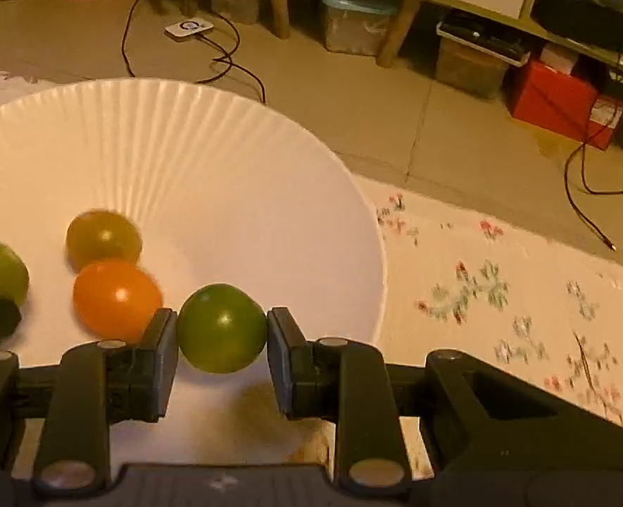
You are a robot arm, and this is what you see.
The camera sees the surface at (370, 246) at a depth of 20.2 centimeters.
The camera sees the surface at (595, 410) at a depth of 20.7 centimeters.
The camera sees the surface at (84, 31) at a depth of 97.9 centimeters.
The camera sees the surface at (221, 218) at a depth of 23.2 centimeters.
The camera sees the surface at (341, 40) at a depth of 101.0 centimeters.
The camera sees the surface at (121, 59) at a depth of 91.6 centimeters.
